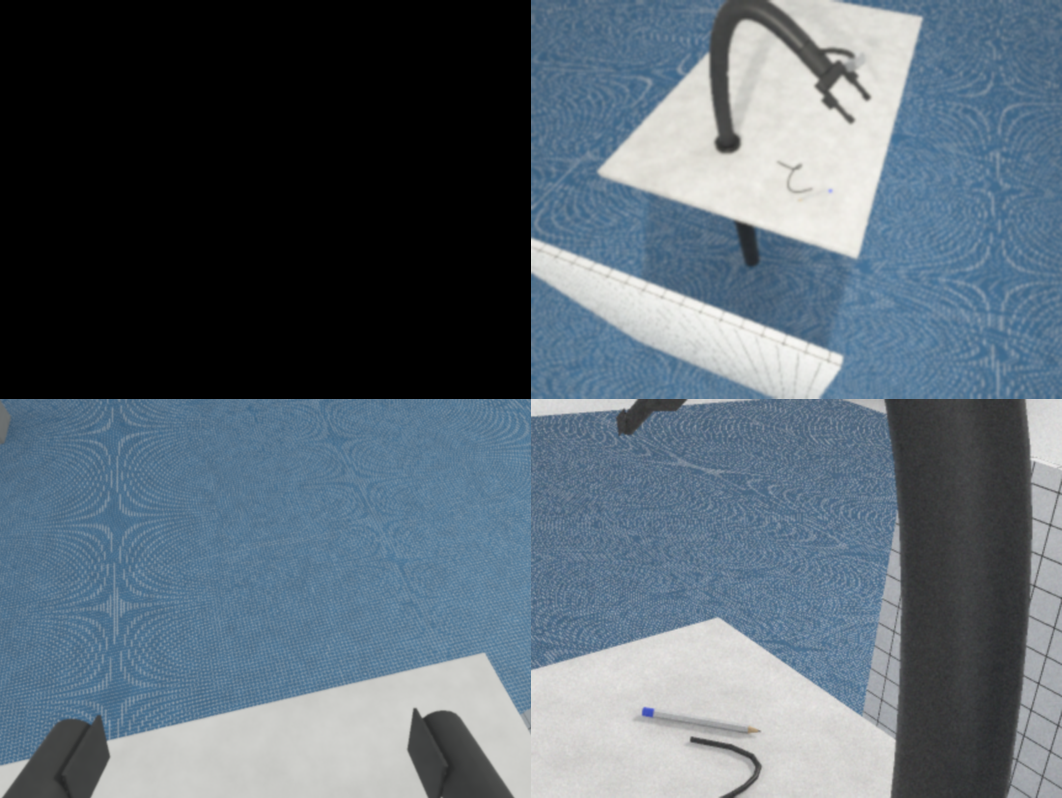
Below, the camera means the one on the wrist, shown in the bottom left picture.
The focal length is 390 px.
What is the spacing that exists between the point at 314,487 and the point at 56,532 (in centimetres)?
121.9

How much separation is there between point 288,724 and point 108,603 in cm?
137.6

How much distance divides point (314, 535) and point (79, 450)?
1.393 meters

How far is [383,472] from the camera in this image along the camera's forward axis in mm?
1917

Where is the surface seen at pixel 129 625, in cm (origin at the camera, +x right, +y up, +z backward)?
(-52.5, -10.4, -153.7)

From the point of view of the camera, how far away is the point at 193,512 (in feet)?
6.055

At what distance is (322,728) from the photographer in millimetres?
385

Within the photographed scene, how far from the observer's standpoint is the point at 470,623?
4.748 ft

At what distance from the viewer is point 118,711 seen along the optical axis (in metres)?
1.356

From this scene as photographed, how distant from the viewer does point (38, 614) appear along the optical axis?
159.2 centimetres

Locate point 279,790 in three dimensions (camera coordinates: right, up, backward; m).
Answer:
(0.013, -0.174, -0.358)

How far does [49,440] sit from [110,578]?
1.124 m

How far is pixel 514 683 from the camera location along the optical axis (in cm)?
131.7

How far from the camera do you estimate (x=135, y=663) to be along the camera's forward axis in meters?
1.449

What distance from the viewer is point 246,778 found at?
1.199ft

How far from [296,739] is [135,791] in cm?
15.6

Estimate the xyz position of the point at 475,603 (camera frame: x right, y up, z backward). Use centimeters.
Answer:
(80.5, -1.8, -149.2)
